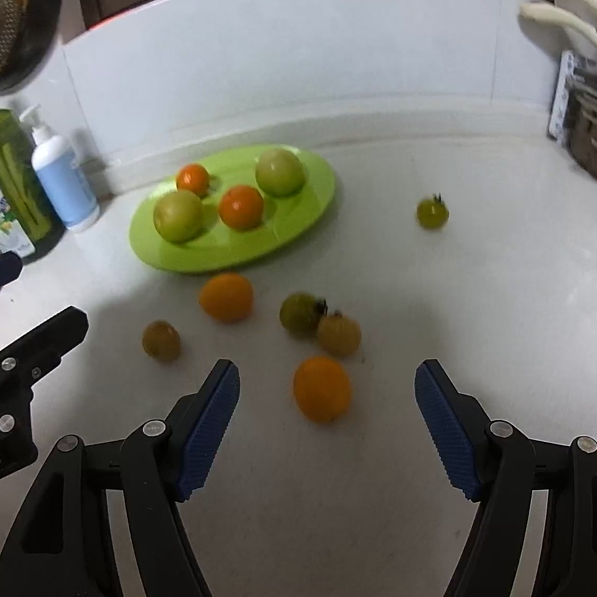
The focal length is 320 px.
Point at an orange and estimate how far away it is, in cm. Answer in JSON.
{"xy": [321, 380], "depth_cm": 16.1}
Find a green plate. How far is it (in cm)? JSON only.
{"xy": [219, 248], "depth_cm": 26.8}
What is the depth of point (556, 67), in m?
0.345
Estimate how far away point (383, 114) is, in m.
0.385
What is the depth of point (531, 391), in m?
0.165
